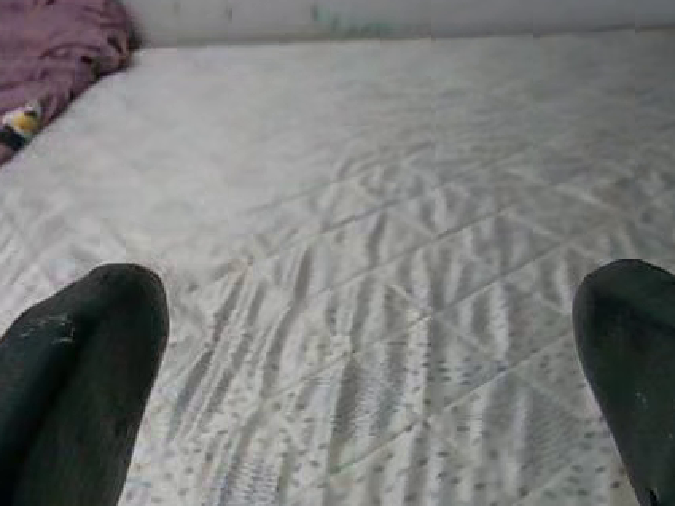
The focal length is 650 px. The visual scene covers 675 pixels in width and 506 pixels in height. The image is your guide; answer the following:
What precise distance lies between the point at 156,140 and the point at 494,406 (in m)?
0.693

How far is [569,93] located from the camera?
3.314 feet

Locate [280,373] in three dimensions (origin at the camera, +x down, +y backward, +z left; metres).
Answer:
(0.108, -0.581, 0.051)

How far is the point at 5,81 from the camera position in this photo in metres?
1.169

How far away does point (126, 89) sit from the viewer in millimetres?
1196

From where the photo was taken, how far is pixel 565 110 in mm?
966

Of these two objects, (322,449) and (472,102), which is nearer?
(322,449)

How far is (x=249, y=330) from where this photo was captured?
24.83 inches

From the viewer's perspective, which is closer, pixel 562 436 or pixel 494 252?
pixel 562 436

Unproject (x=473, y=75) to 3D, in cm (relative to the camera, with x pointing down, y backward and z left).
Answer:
(-30.3, -110.6, -23.2)

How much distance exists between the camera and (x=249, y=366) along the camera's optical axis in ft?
1.936

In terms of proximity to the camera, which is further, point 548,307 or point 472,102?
point 472,102

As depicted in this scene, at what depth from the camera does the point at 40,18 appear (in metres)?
1.291

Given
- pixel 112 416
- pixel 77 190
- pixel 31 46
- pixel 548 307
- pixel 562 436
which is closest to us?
pixel 112 416

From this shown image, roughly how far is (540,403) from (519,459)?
2.35 inches

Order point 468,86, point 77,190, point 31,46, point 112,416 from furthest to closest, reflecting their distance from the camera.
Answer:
point 31,46
point 468,86
point 77,190
point 112,416

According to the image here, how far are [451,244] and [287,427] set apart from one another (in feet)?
0.967

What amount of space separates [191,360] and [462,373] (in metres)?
0.249

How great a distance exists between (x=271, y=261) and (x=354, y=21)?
2.537ft

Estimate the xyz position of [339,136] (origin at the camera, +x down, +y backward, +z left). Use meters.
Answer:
(-0.173, -0.962, -0.003)

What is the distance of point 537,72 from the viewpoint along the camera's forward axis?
1092 mm

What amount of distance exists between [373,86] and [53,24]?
0.665 m

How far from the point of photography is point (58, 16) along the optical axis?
1.287 metres
